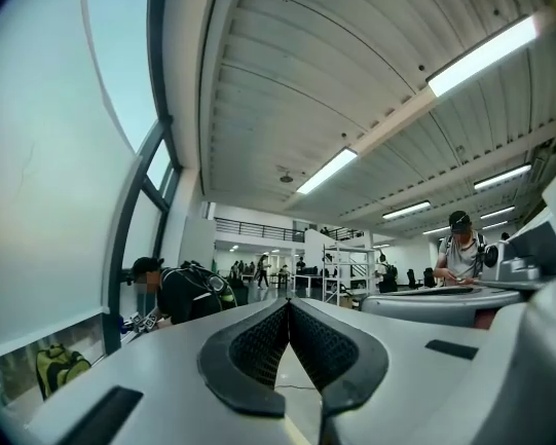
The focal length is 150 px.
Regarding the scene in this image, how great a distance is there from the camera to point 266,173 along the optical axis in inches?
107.13

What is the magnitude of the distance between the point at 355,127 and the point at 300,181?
56.53 inches

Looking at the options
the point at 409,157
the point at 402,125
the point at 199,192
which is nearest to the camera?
the point at 402,125

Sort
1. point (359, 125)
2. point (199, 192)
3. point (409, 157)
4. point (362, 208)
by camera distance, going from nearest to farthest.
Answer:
point (359, 125), point (409, 157), point (199, 192), point (362, 208)

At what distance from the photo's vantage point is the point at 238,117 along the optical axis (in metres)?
1.622

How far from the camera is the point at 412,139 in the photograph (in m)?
1.536

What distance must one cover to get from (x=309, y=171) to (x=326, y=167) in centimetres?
74.0

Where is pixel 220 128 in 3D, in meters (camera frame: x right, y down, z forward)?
(-0.747, -1.201, 1.786)

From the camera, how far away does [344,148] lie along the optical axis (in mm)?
1524

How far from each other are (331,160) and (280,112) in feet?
2.660

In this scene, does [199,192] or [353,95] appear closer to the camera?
[353,95]

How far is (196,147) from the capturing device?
5.719 feet

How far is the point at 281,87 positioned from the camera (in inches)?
49.04

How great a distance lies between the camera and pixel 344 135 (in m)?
1.723

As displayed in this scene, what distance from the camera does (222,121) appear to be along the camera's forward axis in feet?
5.505

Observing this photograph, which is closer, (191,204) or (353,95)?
(353,95)

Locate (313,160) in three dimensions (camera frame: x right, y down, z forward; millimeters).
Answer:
(548, -958, 2277)

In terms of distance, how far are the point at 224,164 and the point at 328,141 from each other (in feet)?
5.604

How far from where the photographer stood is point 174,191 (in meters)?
1.959

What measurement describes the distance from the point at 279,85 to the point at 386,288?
3.452m

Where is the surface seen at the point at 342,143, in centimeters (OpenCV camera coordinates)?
(85.3, -106.7, 185.5)

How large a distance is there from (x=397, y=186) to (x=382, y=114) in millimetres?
1890

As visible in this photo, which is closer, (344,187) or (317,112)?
(317,112)
